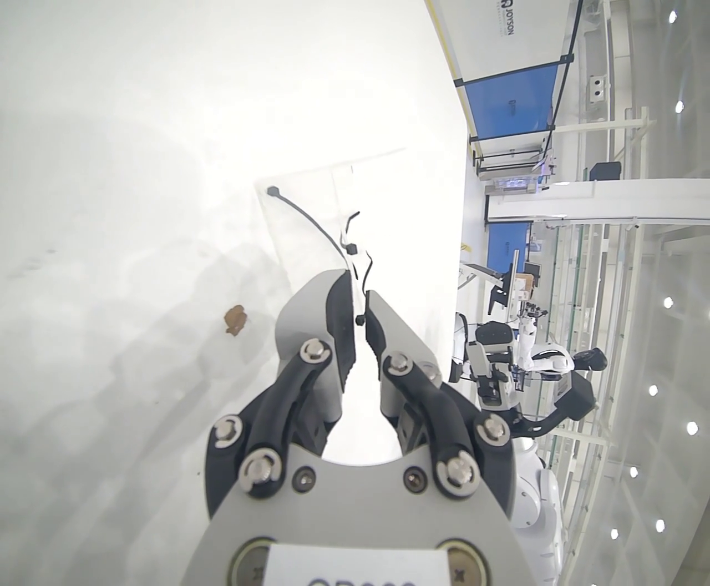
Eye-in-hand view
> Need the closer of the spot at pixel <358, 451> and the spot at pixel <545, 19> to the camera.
the spot at pixel <358, 451>
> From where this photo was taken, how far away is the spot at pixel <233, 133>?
approx. 4.5 inches
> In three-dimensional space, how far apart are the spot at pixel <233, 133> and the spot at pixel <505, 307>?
approx. 93.3 inches
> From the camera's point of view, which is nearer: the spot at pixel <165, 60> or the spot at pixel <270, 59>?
the spot at pixel <165, 60>
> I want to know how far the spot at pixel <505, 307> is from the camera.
approx. 84.1 inches
